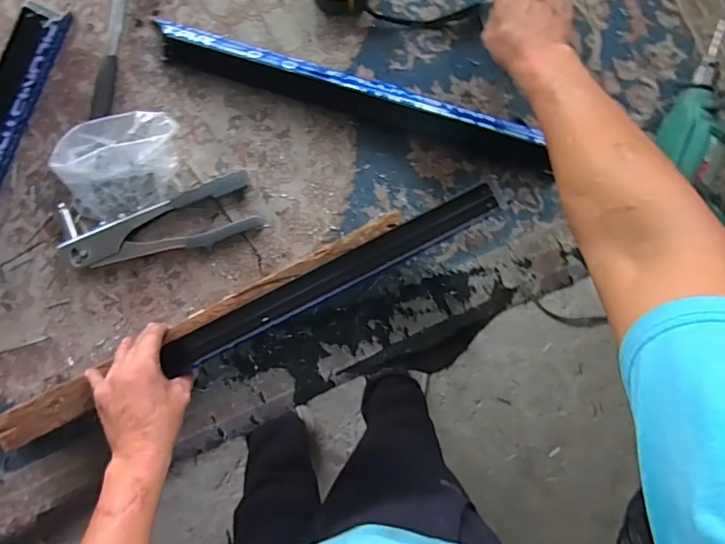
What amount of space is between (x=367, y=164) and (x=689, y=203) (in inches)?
13.83

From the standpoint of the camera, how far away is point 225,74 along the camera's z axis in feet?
1.89

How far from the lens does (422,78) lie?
58.9 centimetres

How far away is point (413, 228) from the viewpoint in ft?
1.82

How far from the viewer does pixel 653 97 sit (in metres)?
0.59

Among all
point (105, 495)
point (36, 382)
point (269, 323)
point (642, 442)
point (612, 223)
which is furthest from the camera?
point (36, 382)

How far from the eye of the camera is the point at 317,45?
58.0 centimetres

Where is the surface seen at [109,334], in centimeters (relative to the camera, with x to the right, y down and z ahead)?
(-32.3, 8.0, 60.2)

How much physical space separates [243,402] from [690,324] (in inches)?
19.39

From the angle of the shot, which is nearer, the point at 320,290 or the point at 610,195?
the point at 610,195

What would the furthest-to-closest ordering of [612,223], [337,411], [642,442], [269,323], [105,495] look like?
[337,411] → [269,323] → [105,495] → [612,223] → [642,442]

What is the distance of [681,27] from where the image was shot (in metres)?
0.59

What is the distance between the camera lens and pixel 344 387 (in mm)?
1349

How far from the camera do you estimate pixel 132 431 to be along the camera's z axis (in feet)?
1.52

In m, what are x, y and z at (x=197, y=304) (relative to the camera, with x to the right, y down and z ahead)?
(-0.209, 0.041, 0.605)

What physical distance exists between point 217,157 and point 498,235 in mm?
360

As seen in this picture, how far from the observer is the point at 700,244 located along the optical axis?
11.87 inches

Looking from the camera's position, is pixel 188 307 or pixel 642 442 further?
pixel 188 307

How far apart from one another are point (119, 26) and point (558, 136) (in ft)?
1.73

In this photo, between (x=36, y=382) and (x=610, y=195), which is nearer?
(x=610, y=195)

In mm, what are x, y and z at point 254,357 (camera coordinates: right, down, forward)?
(-136, 106, 607)

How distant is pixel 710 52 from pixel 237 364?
66.4 cm

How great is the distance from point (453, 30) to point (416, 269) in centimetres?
29.4
